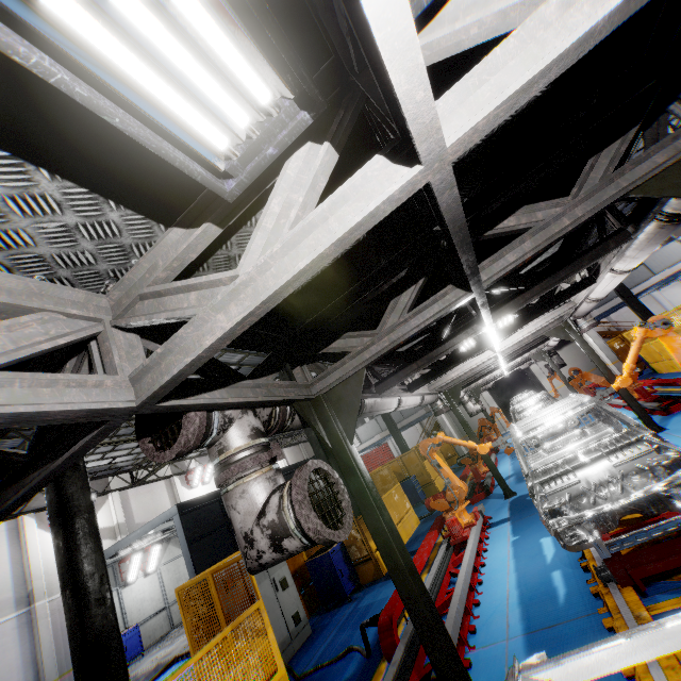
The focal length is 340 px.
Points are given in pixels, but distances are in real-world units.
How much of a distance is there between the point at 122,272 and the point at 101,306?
27cm

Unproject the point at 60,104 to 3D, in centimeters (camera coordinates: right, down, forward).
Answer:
(-107, -90, 130)

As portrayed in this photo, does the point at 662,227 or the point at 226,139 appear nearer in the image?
the point at 226,139

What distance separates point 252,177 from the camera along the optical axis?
4.96 feet

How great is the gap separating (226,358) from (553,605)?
1322cm

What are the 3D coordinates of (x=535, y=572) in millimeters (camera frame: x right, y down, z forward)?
(3022, 3598, 5270)

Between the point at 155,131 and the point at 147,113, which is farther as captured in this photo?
the point at 155,131

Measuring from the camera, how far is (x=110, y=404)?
180 cm

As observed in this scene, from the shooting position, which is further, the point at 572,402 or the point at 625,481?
the point at 572,402

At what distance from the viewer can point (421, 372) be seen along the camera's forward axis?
30.1 ft

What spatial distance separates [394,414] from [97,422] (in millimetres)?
24828

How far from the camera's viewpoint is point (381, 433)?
2592cm

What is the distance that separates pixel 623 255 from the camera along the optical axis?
16.5 feet

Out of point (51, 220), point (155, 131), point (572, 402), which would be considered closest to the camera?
point (155, 131)

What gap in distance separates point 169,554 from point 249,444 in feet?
69.4

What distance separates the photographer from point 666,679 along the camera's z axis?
2.49 meters

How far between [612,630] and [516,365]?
668 inches

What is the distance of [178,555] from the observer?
1892 cm

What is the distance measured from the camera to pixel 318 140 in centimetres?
162

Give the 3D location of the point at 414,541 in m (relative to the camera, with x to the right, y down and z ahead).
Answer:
(2.27, 6.15, 10.45)

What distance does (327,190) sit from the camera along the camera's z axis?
7.60ft

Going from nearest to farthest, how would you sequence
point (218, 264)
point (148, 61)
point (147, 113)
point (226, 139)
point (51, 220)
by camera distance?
1. point (148, 61)
2. point (147, 113)
3. point (226, 139)
4. point (51, 220)
5. point (218, 264)

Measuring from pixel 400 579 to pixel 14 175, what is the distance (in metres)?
3.75
